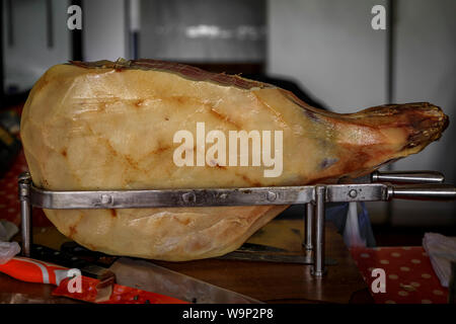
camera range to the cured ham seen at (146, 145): 1.20 m.
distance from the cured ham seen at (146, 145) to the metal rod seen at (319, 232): 0.29 m.
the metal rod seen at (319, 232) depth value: 1.22 m.
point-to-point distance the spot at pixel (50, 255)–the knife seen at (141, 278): 0.18 m.
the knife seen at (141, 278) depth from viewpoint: 1.24 m.
